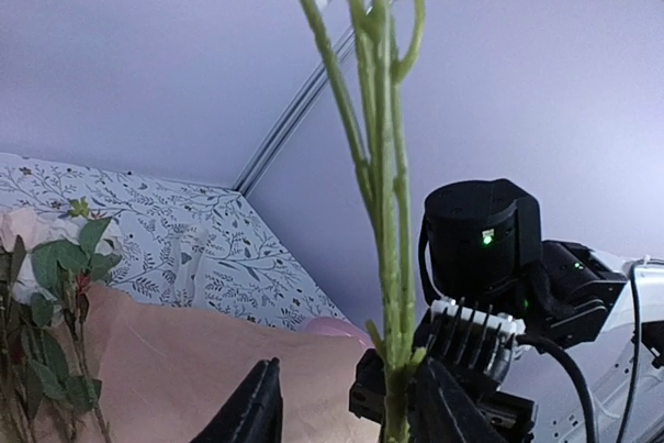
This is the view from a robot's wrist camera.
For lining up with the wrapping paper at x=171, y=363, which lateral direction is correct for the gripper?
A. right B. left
B
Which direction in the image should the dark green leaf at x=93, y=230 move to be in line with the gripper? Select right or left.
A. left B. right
B
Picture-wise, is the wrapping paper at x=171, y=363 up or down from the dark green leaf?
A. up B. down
B
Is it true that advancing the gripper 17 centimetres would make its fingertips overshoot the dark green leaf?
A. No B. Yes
A
